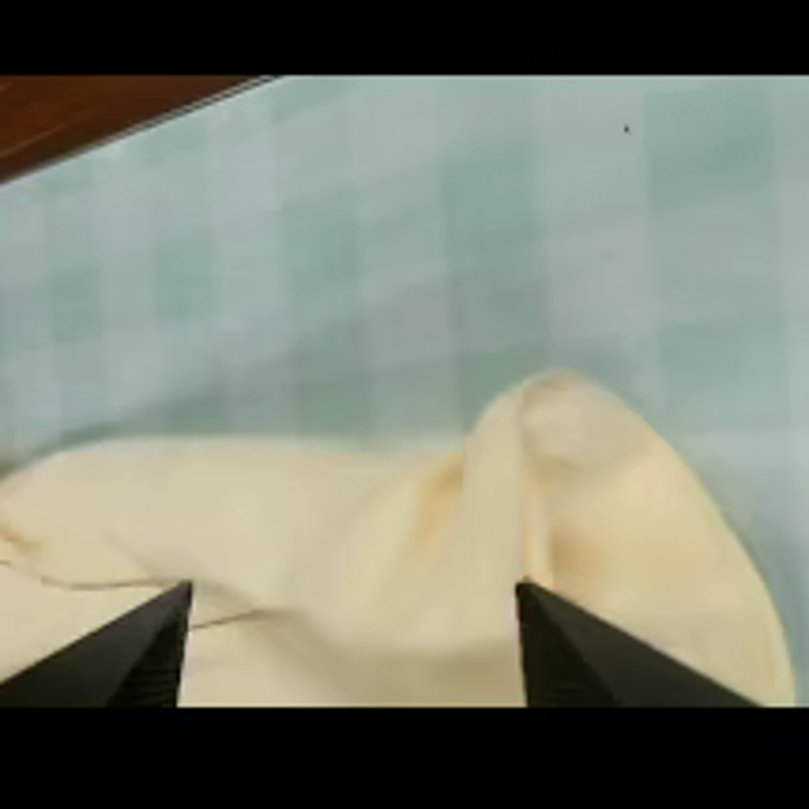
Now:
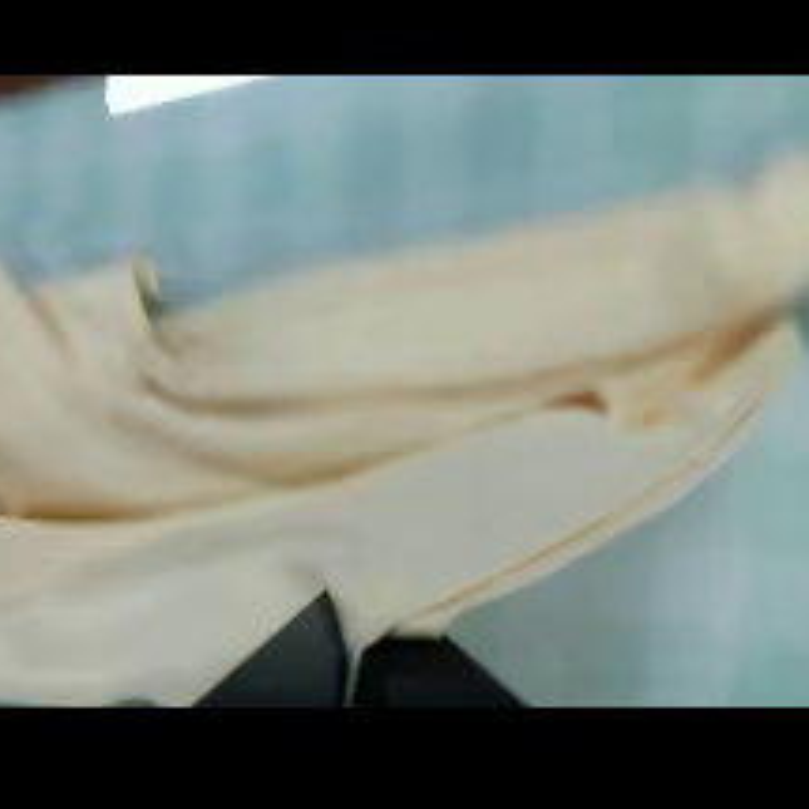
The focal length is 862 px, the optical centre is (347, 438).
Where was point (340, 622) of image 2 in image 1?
on the gripper
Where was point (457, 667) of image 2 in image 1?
on the gripper
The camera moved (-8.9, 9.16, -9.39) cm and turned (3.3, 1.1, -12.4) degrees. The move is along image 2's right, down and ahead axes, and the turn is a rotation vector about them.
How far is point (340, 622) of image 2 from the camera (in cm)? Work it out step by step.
Match in image 1: it moves with the camera, so can't triangulate
Depth by eye ~ 17.5 cm
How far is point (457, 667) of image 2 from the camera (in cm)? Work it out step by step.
Match in image 1: it moves with the camera, so can't triangulate
Depth by eye ~ 14.6 cm
